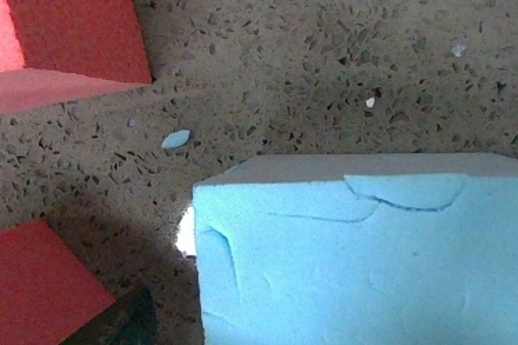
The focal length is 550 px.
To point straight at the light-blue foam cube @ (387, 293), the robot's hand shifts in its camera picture up.
